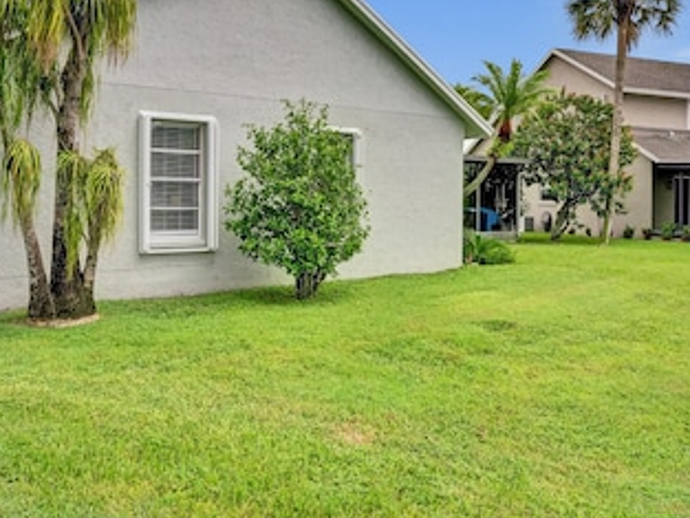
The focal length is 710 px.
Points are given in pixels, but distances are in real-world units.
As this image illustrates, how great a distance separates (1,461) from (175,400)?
5.33ft

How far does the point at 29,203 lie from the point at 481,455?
19.3 feet

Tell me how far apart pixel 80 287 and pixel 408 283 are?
19.7ft

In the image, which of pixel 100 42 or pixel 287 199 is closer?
pixel 100 42

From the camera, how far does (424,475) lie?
4.58m

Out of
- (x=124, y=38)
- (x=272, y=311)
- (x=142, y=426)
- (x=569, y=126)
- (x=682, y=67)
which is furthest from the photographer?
(x=682, y=67)

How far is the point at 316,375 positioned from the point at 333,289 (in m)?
5.14

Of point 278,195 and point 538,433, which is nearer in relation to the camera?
point 538,433

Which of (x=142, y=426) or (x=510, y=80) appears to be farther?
(x=510, y=80)

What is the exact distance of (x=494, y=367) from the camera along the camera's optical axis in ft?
24.1

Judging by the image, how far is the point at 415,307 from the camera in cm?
1037

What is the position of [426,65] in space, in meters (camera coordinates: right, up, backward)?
(1.54, 3.72, -13.41)

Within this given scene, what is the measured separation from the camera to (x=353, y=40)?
12713mm

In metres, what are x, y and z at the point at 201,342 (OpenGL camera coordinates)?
(-1.60, -0.92, -7.86)

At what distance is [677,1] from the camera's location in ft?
71.8

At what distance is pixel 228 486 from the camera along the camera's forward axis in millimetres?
4225

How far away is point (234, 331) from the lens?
333 inches

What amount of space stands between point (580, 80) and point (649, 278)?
708 inches

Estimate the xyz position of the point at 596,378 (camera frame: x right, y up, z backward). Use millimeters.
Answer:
(2421, -1136, -7126)

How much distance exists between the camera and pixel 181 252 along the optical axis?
10.9 metres

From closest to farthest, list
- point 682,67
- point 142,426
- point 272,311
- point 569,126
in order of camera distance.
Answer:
1. point 142,426
2. point 272,311
3. point 569,126
4. point 682,67

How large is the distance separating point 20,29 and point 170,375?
14.9 feet

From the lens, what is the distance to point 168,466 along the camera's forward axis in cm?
448
